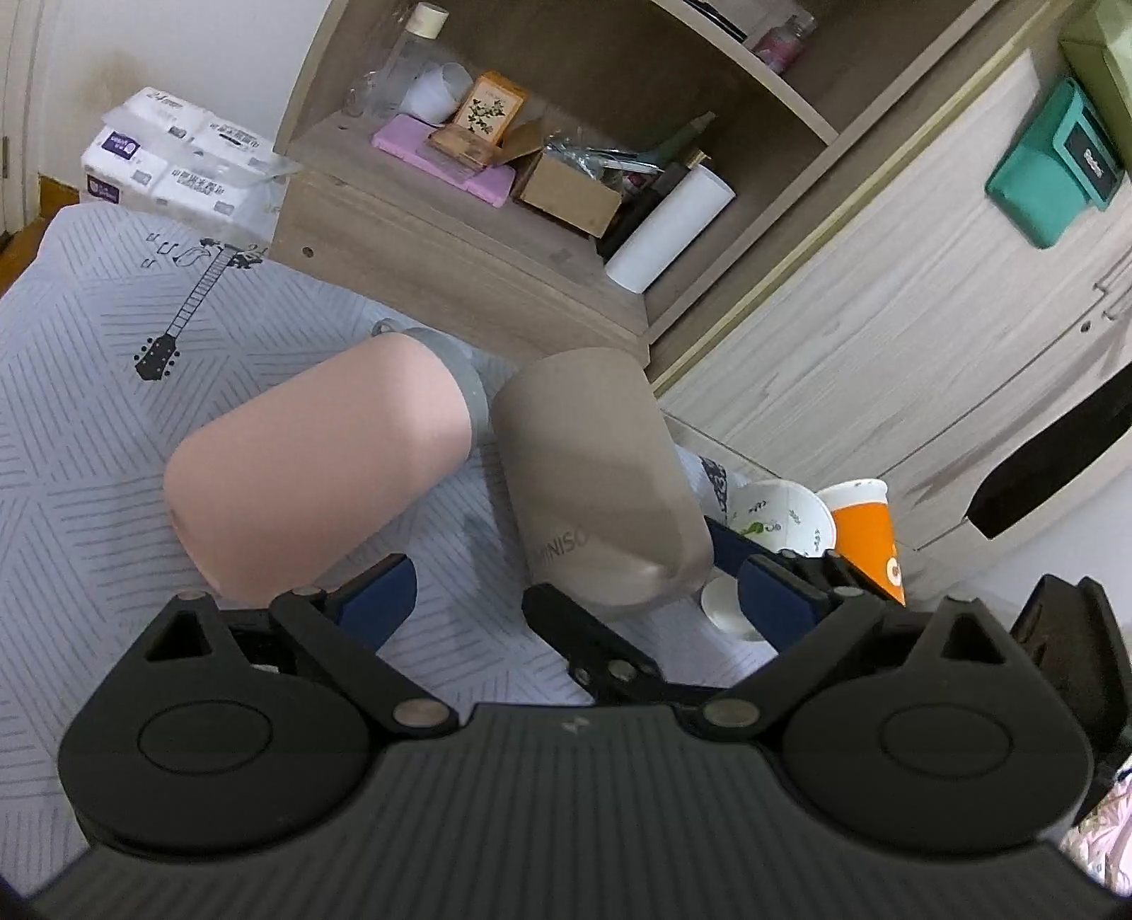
Query: Which way would a fan aimed from the pink cup @ column 318, row 461 at the taupe cup @ column 602, row 487 push the air, right or left as seen by the camera?
Result: right
Query: Does nudging the white floral paper cup @ column 778, row 520 on its left side, as the camera sees it, move it closer or farther, relative to the taupe cup @ column 602, row 487?
Result: farther
Query: With columns numbered from the right edge, is the column shift that would bring the white floral paper cup @ column 778, row 520 to the centre negative or positive?
Result: positive
Query: To get the pink cup @ column 318, row 461 sharp after focusing on the white floral paper cup @ column 778, row 520, would the focus have to move closer in?
Result: yes
